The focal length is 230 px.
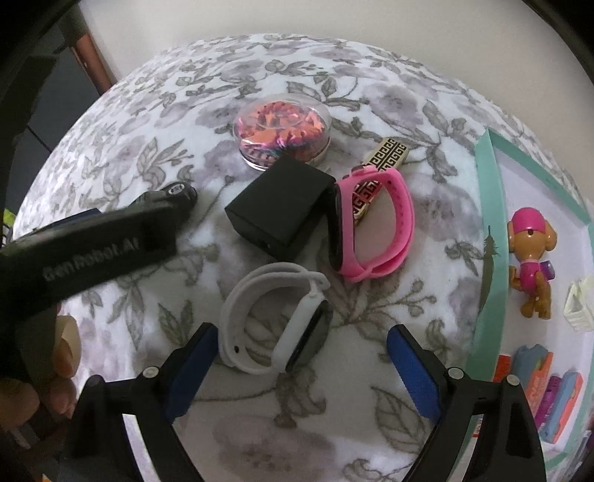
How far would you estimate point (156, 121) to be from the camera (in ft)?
0.639

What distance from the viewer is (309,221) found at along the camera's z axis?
11.8cm

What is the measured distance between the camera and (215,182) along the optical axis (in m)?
0.153

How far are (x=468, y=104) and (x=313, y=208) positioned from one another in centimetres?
28.3

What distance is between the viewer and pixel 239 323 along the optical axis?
116mm

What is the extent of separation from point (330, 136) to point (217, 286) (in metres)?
0.139

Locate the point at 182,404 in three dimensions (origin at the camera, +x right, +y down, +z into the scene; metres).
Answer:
(-0.044, 0.053, 0.063)

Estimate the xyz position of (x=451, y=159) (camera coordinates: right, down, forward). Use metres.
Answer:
(0.130, -0.088, 0.151)

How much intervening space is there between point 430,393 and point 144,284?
172 millimetres

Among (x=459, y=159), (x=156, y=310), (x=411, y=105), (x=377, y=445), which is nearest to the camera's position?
(x=377, y=445)

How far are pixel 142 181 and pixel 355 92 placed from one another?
0.738 feet

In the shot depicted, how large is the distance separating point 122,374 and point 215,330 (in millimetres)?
95

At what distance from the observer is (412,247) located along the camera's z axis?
0.130 metres

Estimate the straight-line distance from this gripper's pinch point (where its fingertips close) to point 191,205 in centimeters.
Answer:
10.5

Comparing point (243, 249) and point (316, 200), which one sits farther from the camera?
point (243, 249)

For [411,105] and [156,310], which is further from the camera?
[411,105]

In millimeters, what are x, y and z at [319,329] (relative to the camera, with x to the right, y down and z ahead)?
(8, 31, 101)

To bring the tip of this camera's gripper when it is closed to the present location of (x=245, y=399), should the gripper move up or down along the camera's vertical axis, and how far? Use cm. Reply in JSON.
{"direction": "down", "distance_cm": 4.0}

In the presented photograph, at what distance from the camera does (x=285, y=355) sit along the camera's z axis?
9.1cm

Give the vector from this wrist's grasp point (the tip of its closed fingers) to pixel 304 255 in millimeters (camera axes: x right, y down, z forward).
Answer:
(1, -40, 2)

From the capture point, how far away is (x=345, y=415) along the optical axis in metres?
0.102

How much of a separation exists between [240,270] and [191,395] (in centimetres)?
7.6

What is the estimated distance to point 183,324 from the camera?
12.2cm

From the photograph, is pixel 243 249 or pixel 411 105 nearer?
pixel 243 249

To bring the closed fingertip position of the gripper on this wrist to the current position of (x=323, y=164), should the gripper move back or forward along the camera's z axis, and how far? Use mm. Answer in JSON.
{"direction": "forward", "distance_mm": 24}

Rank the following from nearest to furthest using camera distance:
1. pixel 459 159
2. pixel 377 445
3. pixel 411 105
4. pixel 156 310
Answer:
1. pixel 377 445
2. pixel 156 310
3. pixel 459 159
4. pixel 411 105

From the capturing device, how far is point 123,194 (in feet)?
0.524
